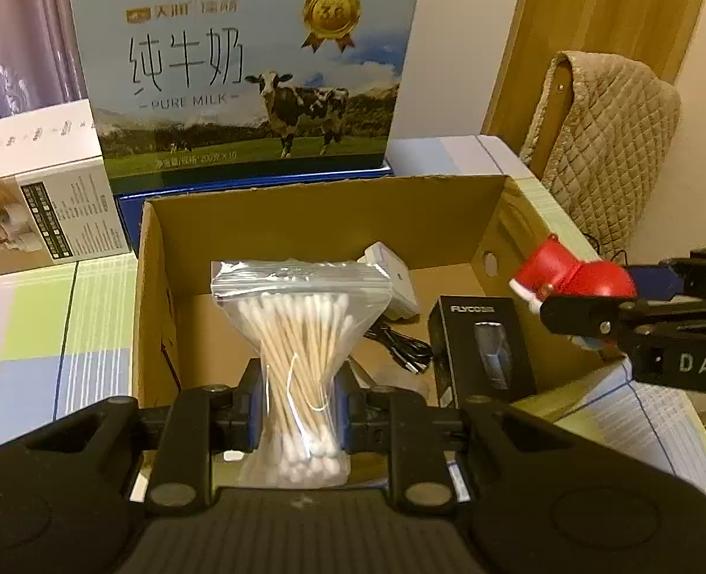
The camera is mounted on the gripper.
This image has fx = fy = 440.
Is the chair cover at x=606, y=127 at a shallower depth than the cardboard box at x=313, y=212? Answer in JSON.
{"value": false}
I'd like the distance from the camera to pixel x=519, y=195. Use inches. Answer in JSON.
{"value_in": 14.9}
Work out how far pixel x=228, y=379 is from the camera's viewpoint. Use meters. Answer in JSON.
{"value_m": 0.361}
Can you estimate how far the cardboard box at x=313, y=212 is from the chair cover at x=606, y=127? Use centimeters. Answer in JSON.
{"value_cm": 60.8}
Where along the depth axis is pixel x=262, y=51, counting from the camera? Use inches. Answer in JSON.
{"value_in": 11.6}
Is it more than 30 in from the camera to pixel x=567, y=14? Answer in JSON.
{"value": false}
